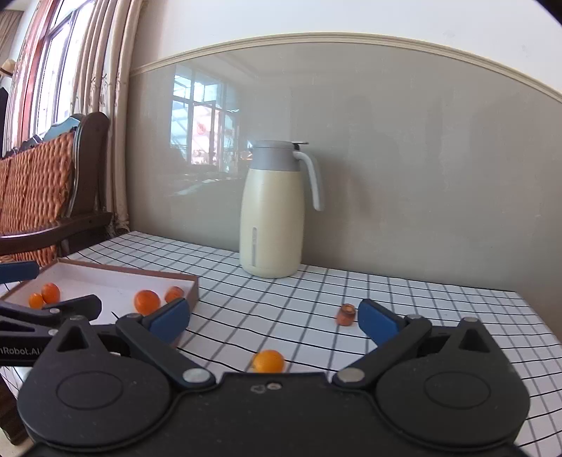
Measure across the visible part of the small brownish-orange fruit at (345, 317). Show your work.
Real size ≈ 3.5 cm
Edges: (345, 303), (345, 326)
Apparent size = 326 - 303 = 23 px
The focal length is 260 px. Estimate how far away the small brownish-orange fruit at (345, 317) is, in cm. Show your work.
Distance = focal length * real size / apparent size = 260 * 3.5 / 23 = 39.6 cm
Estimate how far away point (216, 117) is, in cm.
62.5
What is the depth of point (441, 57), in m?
0.405
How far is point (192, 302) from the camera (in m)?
0.387
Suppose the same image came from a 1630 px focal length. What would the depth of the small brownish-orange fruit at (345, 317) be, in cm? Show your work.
Distance = focal length * real size / apparent size = 1630 * 3.5 / 23 = 248.0 cm
